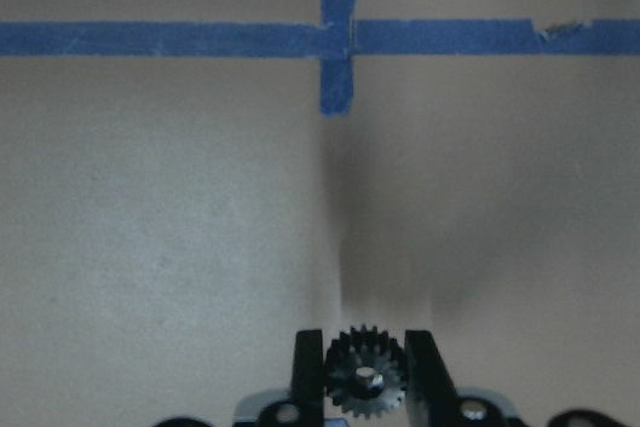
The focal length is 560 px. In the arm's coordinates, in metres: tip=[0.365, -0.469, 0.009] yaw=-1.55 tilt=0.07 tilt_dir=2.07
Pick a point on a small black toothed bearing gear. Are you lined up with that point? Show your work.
Small black toothed bearing gear: at (362, 375)
Spot straight below the gripper: (363, 365)
Error right in the picture ≈ 0.000 m
Error up in the picture ≈ 0.004 m
Picture right, in the arm's axes = (cos(yaw), sin(yaw)) = (cos(-1.55), sin(-1.55)) = (0.021, -1.000)
Picture up, in the arm's axes = (-sin(yaw), cos(yaw)) = (1.000, 0.021)
Move = error right × picture right + error up × picture up = 0.000 × (0.021, -1.000) + 0.004 × (1.000, 0.021) = (0.004, 0.000) m
Target = tip + move = (0.365, -0.469) + (0.004, 0.000) = (0.369, -0.469) m
Distance to move = √(0.004² + 0.000²) = 0.004 m
Lined up (within 0.02 m)? 0.004 < 0.02, so yes
